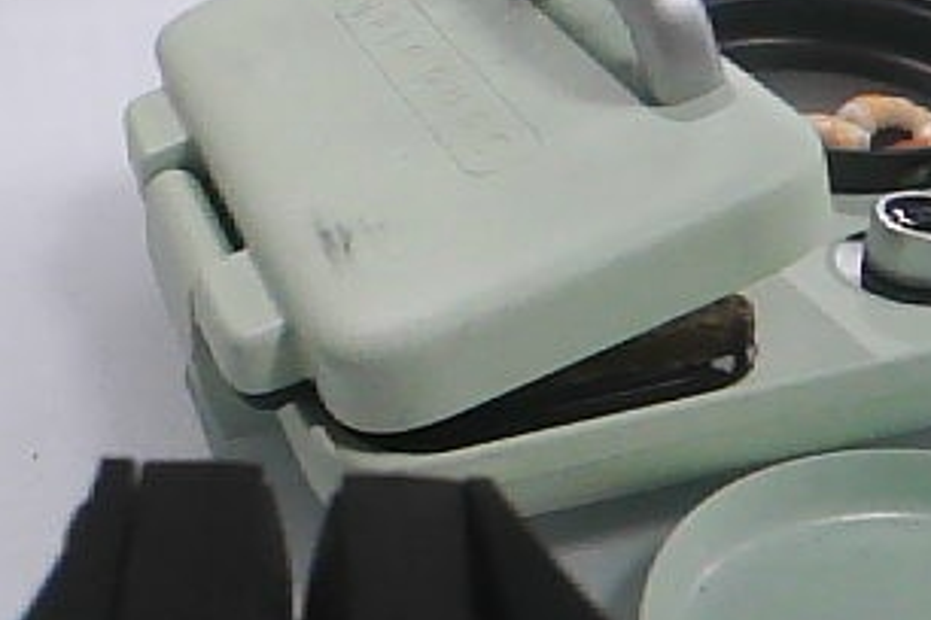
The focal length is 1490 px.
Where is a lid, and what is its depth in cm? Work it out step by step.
Pixel: (482, 168)
Endpoints: (188, 269), (714, 44)
Size in pixels = sqrt((714 - 188)^2 + (269 - 44)^2) = 572 px
Physical size: about 17.9 cm
Depth = focal length * physical size / size in pixels = 1490 * 17.9 / 572 = 46.6 cm
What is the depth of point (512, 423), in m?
0.44
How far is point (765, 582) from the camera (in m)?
0.46
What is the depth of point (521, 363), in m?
0.42
